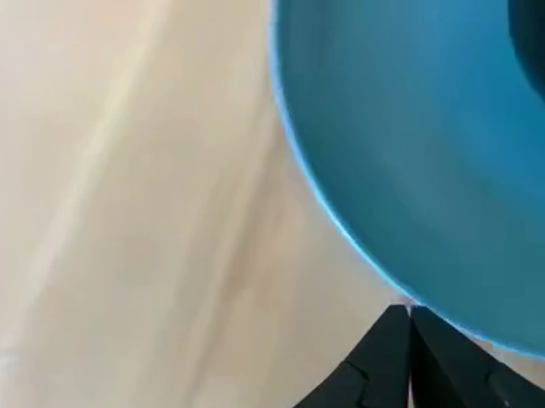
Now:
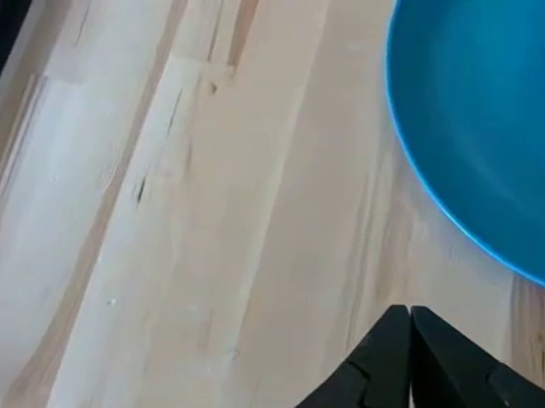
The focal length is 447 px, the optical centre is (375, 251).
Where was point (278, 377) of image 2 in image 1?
[73, 394]
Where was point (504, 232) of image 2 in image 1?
[398, 239]
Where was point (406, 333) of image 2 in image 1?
on the gripper
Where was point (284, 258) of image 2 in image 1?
[102, 235]
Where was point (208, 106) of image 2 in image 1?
out of view
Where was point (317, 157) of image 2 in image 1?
[168, 101]
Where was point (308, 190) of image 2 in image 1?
[150, 145]
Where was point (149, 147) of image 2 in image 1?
out of view
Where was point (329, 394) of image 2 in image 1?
on the gripper
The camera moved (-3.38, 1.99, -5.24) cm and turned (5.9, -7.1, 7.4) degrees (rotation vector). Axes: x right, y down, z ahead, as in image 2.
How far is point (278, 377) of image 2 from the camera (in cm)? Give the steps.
Same point in image 1: (73, 394)
Lens distortion: small
With the camera's turn undone = (73, 394) rotated by (-5.9, 7.1, -7.4) degrees = (160, 468)
Parallax in x = 160 - 278 = -118 px
Pixels from centre = 160 - 375 = -215 px
Depth = (focal length * move right - pixels from centre * move ahead) / parallax = (447 * (-3.38) - (-215) * (-5.24)) / (-118) = (-1510.86 - 1126.6) / (-118) = -2637.46 / (-118) = 22.4 cm
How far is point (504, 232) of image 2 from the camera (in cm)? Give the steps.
Same point in image 1: (398, 239)
Lens distortion: small
With the camera's turn undone = (398, 239) rotated by (-5.9, 7.1, -7.4) degrees = (455, 279)
Parallax in x = 455 - 504 = -49 px
Pixels from centre = 455 - 375 = 80 px
Depth = (focal length * move right - pixels from centre * move ahead) / parallax = (447 * (-3.38) - 80 * (-5.24)) / (-49) = (-1510.86 - (-419.2)) / (-49) = -1091.66 / (-49) = 22.3 cm
